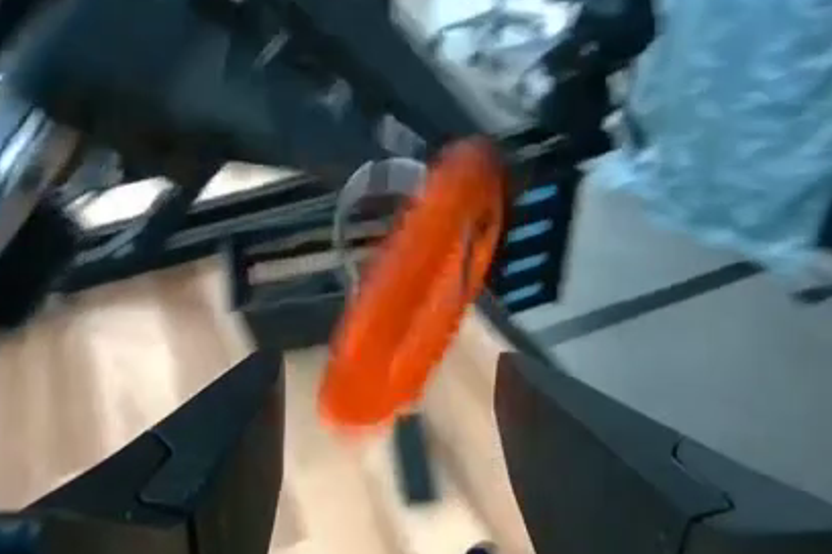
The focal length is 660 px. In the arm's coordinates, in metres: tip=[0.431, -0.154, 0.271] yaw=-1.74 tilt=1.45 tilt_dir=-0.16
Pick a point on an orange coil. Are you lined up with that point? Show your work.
Orange coil: pixel (431, 263)
Where the gripper would land if lowered straight down: (393, 392)
Gap right in the image ≈ 0.007 m
Gap up in the image ≈ 0.002 m
Image right, in the arm's axes = (cos(yaw), sin(yaw)) = (cos(-1.74), sin(-1.74)) = (-0.168, -0.986)
Image up, in the arm's axes = (-sin(yaw), cos(yaw)) = (0.986, -0.168)
Move = gap right × image right + gap up × image up = 0.007 × (-0.168, -0.986) + 0.002 × (0.986, -0.168) = (0.001, -0.007) m
Target = tip + move = (0.431, -0.154) + (0.001, -0.007) = (0.432, -0.161) m
Length of the move = √(0.001² + (-0.007)²) = 0.007 m
Lined up (within 0.02 m)? 0.007 < 0.02, so yes
